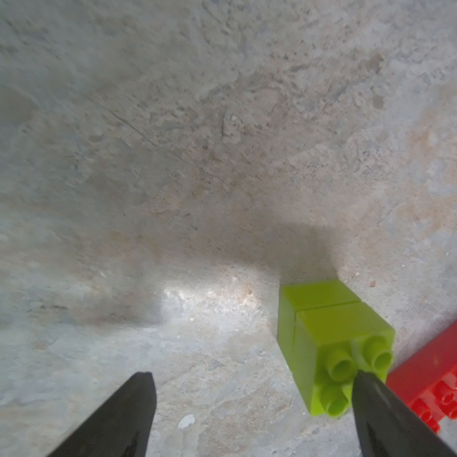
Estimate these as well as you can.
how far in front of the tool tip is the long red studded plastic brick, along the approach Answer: About 35 mm along the axis.
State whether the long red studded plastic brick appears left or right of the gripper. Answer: Right, judging by the image.
